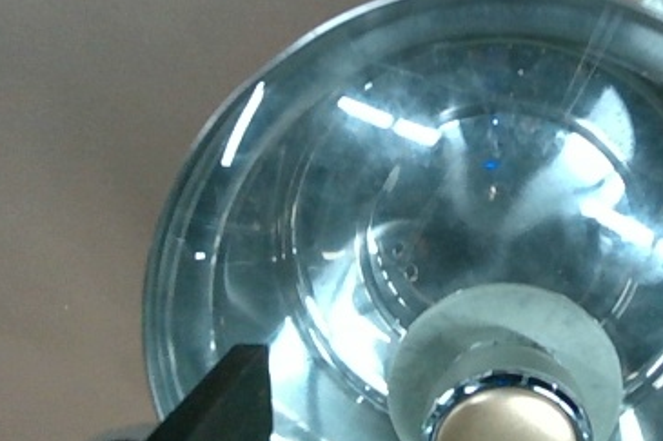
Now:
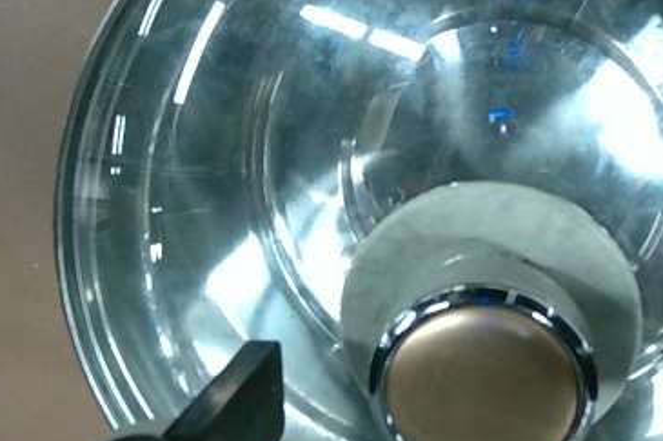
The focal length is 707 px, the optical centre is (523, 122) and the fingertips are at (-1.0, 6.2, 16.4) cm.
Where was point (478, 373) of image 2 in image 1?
[503, 437]
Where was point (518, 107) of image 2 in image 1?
[514, 187]
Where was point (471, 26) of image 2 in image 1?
[476, 117]
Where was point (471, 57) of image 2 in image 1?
[475, 143]
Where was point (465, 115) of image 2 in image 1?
[469, 192]
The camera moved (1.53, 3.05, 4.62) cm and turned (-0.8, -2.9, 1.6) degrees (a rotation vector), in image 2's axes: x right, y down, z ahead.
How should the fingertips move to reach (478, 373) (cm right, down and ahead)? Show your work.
Same point in image 1: (503, 437)
Lens distortion: small
Without the rotation = (503, 437) rotated by (0.8, 2.9, -1.6) degrees = (547, 425)
Disparity in x = 547 - 478 = 69 px
Pixels from centre = 547 - 523 = 24 px
Depth = (focal length * move right - pixels from centre * move ahead) / disparity = (707 * 1.53 - 24 * 4.62) / 69 = (1081.71 - 110.88) / 69 = 970.83 / 69 = 14.1 cm
Right of the camera = (x - centre x) * depth / focal length = (478 - 523) * 14.1 / 707 = -0.9 cm
Down from the camera = (y - centre y) * depth / focal length = (373 - 122) * 14.1 / 707 = 5.0 cm
Offset = (right, down, depth) - fingertips = (-0.9, 5.0, 14.1) - (-1.0, 6.2, 16.4) = (0.1, -1.2, -2.3) cm
Between the fingers? maybe
